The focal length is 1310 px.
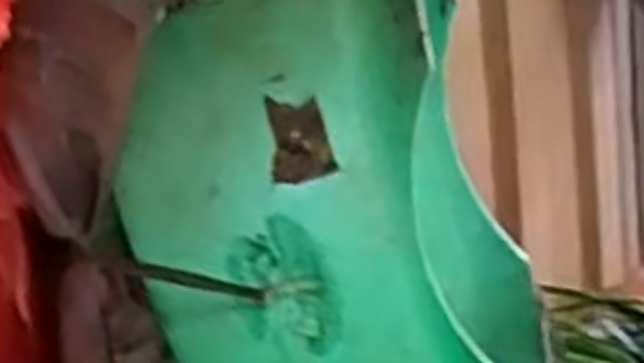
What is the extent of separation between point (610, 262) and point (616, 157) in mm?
151

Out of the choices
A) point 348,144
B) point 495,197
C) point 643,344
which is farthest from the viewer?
point 495,197

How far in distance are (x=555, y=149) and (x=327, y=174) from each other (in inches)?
37.61

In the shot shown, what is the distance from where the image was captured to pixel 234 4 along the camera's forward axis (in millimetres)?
720

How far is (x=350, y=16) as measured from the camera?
67.2 cm

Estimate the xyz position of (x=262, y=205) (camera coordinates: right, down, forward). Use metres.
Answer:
(-0.030, 0.012, 0.680)

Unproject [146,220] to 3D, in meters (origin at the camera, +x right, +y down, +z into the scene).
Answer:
(-0.093, 0.021, 0.706)

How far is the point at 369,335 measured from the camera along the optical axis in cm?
69.2

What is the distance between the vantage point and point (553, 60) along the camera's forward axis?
1522mm

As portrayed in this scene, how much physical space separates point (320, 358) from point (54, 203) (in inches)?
6.51

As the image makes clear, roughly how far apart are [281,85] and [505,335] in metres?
0.235

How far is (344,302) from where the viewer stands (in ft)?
2.256

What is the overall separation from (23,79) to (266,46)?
0.413ft

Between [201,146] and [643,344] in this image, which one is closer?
[201,146]

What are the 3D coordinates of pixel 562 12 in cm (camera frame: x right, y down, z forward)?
(28.1, -19.8, 151.5)

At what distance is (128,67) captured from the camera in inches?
27.05

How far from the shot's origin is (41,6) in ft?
2.223

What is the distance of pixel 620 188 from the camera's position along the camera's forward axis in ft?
5.496

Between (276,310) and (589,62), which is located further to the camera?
(589,62)

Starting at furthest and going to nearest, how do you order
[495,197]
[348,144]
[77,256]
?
[495,197] > [77,256] > [348,144]

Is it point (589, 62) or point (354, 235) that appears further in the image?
point (589, 62)

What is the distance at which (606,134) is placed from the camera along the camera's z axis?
164.2 cm
